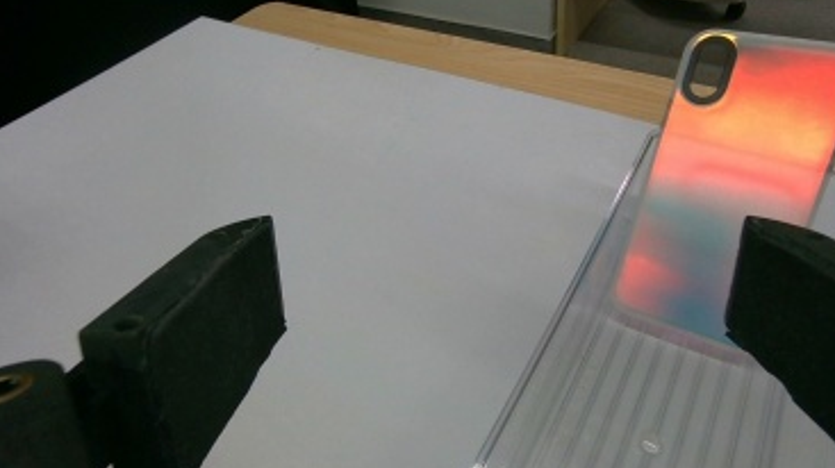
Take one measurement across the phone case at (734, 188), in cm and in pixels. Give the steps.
Real size ≈ 14.0 cm
Edge pixels: (690, 329), (782, 39)
Size in pixels = sqrt((782 - 690)^2 + (329 - 39)^2) = 304 px
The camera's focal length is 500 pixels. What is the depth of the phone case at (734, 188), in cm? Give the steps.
Depth = focal length * real size / size in pixels = 500 * 14.0 / 304 = 23.0 cm
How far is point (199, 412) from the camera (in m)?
0.063
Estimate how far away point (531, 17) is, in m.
1.520
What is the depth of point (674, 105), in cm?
23.9
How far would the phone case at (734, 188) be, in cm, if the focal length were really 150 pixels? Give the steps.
Depth = focal length * real size / size in pixels = 150 * 14.0 / 304 = 6.9 cm
